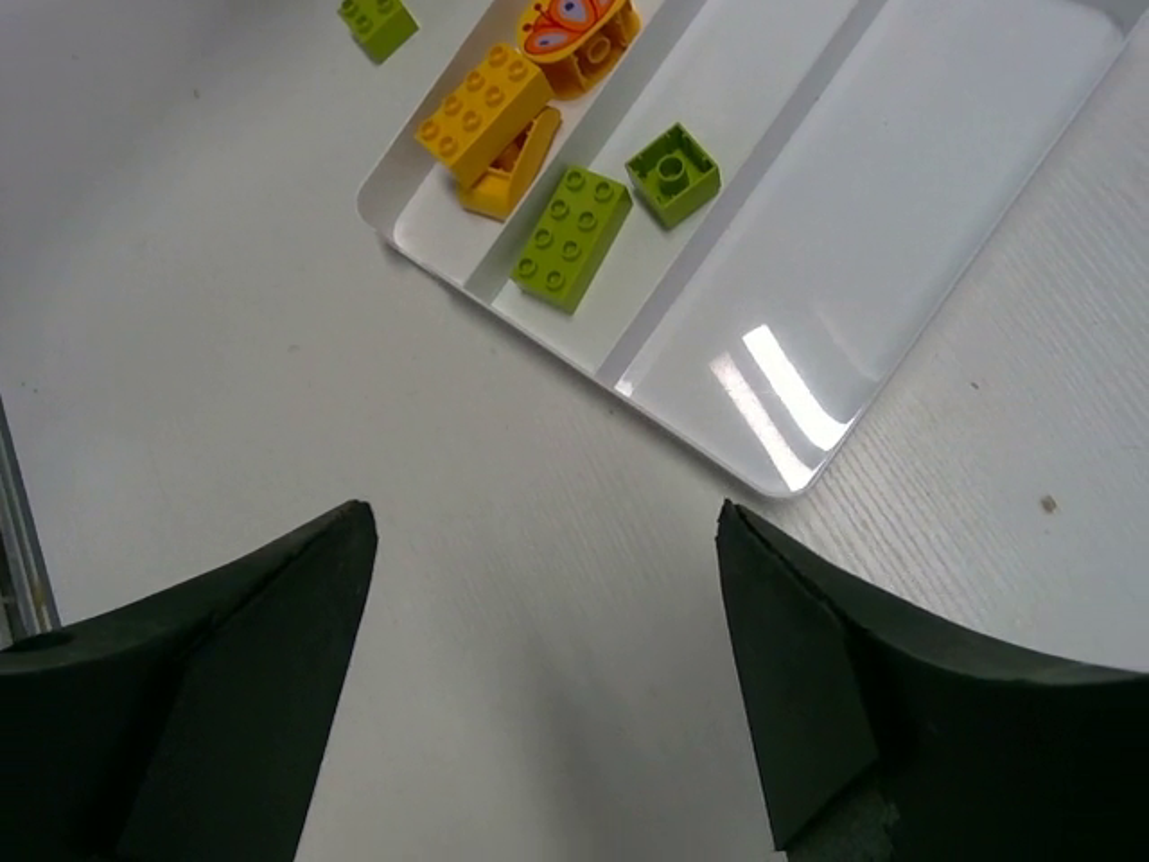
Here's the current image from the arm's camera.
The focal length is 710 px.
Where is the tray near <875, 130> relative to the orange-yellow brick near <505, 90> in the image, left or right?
Right.
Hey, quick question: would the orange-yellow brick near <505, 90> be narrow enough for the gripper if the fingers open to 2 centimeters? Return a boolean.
False
